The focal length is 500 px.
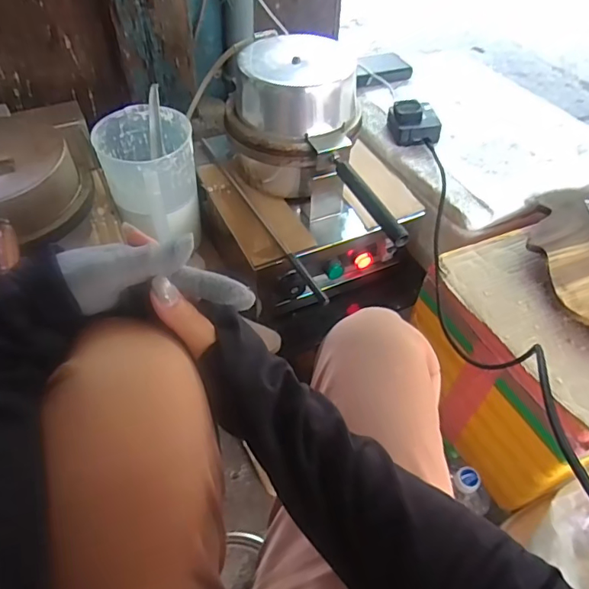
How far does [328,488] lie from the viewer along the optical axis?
0.316 metres

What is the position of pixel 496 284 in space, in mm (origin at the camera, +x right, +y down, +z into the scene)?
(259, -12, 646)

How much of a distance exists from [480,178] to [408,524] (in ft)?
1.986

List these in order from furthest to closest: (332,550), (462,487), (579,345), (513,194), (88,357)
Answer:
(513,194)
(462,487)
(579,345)
(332,550)
(88,357)

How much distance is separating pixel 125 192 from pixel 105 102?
1.594 ft

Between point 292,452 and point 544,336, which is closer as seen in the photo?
point 292,452

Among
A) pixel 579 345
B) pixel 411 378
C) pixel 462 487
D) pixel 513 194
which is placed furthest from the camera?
pixel 513 194

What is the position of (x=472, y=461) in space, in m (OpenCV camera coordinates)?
(0.252, 0.237, 0.712)

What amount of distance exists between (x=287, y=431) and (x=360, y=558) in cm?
8.7

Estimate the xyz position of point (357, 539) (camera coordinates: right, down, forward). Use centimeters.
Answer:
(3.8, 14.9, 30.8)

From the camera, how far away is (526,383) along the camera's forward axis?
567 millimetres

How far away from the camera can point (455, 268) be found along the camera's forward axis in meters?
0.653

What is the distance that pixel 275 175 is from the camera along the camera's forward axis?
735mm

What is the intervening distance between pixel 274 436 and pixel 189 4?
0.928m

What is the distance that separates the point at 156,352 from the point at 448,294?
0.434 meters

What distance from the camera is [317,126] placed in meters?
0.685

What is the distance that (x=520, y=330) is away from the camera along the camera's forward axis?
597mm

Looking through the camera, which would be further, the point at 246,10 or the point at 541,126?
the point at 246,10

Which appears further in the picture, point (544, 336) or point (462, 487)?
point (462, 487)

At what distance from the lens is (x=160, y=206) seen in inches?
26.48

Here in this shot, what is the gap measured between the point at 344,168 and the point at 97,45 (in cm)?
66.1

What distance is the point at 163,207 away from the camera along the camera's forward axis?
26.97 inches

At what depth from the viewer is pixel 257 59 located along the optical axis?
0.665m
